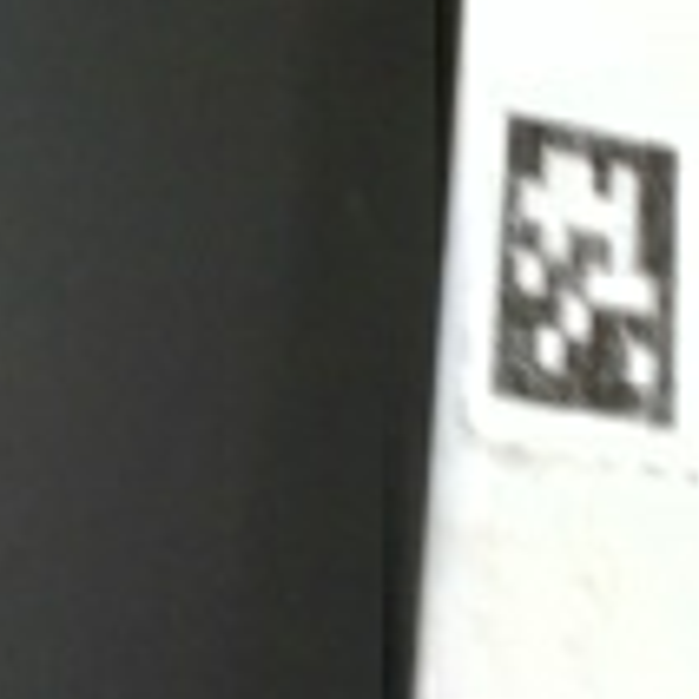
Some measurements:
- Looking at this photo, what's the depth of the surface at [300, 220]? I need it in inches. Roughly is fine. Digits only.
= 6
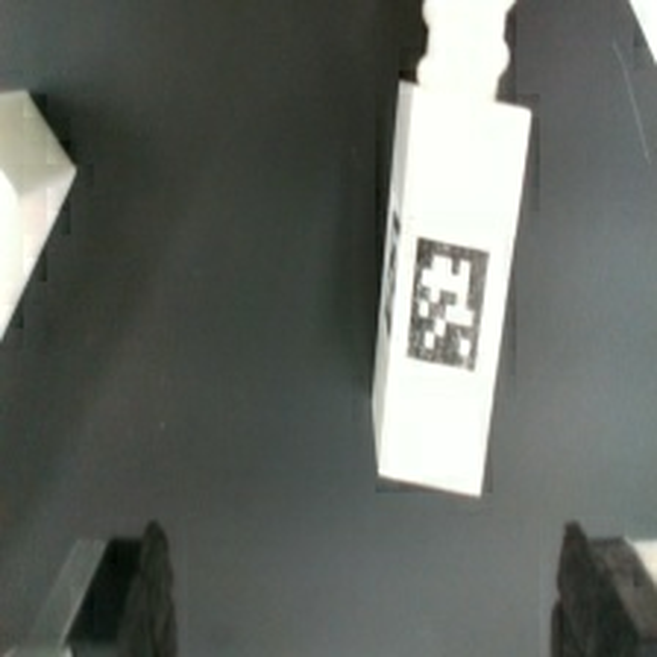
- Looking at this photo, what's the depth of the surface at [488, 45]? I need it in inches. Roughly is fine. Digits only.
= 5
